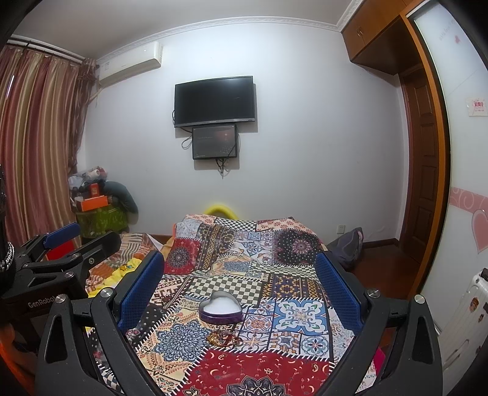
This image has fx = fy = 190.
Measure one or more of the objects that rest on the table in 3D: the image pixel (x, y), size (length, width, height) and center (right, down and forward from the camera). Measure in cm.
purple heart-shaped box: [222, 307]; [9.8, 9.3, 3.8]; [-5.8, 26.4, 39.6] cm

